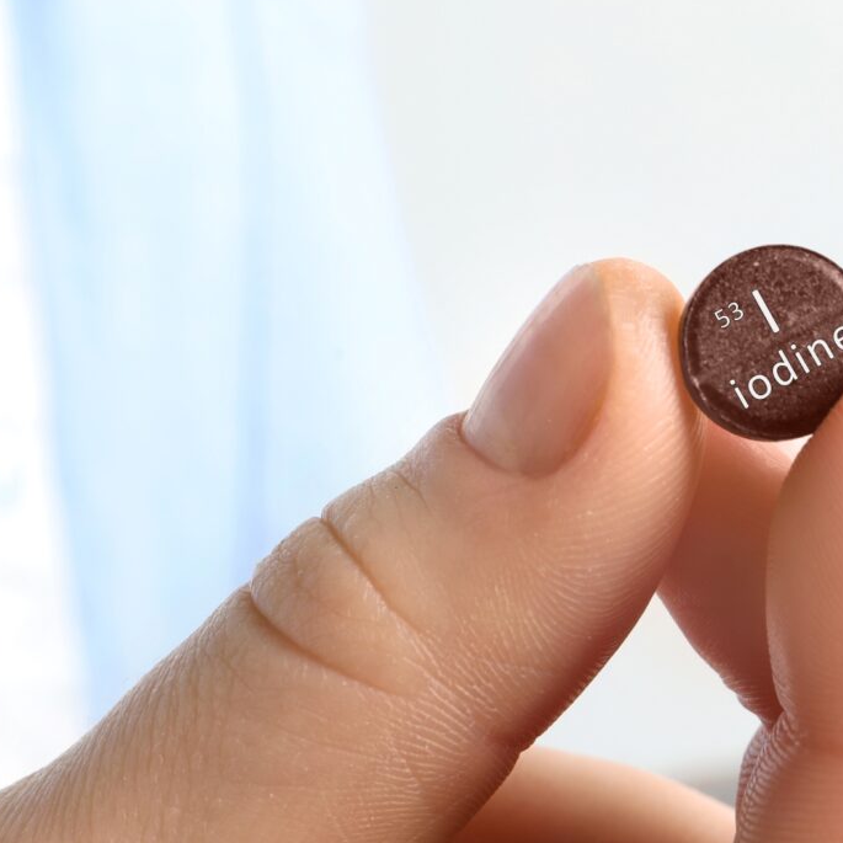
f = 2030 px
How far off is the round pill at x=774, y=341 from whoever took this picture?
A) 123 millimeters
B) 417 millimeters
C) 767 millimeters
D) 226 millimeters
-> A
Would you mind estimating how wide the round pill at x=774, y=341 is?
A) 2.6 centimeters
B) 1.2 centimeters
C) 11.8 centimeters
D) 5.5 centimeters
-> B
